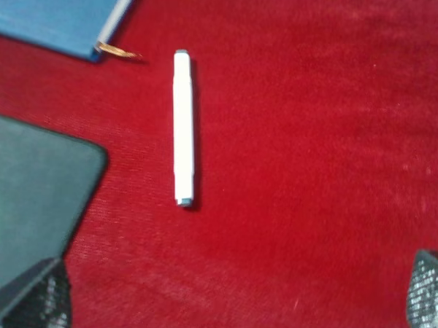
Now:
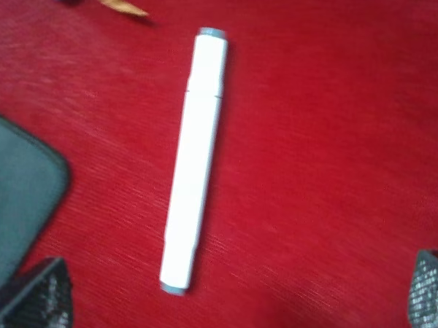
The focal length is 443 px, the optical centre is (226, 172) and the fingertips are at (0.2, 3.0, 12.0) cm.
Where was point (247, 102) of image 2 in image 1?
[210, 87]
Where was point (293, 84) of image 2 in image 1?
[235, 70]
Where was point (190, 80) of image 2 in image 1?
[174, 78]
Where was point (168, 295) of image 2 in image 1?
[183, 215]
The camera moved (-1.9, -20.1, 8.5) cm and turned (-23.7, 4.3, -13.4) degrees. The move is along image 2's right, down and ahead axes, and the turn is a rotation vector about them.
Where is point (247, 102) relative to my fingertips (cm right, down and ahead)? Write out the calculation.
Same point in image 1: (210, 87)
Lens distortion: small
Corrected for the turn = (210, 87) rotated by (23.7, -4.3, 13.4) degrees = (219, -138)
Parallax in y = -138 - 102 = -240 px
Pixels from centre = -138 - 172 = -310 px
Depth = (focal length * move down - pixels from centre * move ahead) / parallax = (443 * (-20.1) - (-310) * 8.5) / (-240) = (-8904.3 - (-2635)) / (-240) = -6269.3 / (-240) = 26.1 cm
Right of the camera = (x - centre x) * depth / focal length = (247 - 226) * 26.1 / 443 = 1.2 cm
Down from the camera = (y - centre y) * depth / focal length = (102 - 172) * 26.1 / 443 = -4.1 cm
From the fingertips = (right, down, depth) - fingertips = (1.2, -4.1, 26.1) - (0.2, 3.0, 12.0) = (1.0, -7.1, 14.1) cm
Would the fingertips close on that exact spot? no
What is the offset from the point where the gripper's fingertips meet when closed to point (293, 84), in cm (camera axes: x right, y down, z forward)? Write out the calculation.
Same point in image 1: (235, 70)
Lens distortion: small
Corrected for the turn = (235, 70) rotated by (23.7, -4.3, 13.4) degrees = (253, -153)
Parallax in y = -153 - 84 = -237 px
Pixels from centre = -153 - 172 = -325 px
Depth = (focal length * move down - pixels from centre * move ahead) / parallax = (443 * (-20.1) - (-325) * 8.5) / (-237) = (-8904.3 - (-2762.5)) / (-237) = -6141.8 / (-237) = 25.9 cm
Right of the camera = (x - centre x) * depth / focal length = (293 - 226) * 25.9 / 443 = 3.9 cm
Down from the camera = (y - centre y) * depth / focal length = (84 - 172) * 25.9 / 443 = -5.1 cm
From the fingertips = (right, down, depth) - fingertips = (3.9, -5.1, 25.9) - (0.2, 3.0, 12.0) = (3.7, -8.1, 13.9) cm
Would the fingertips close on that exact spot? no
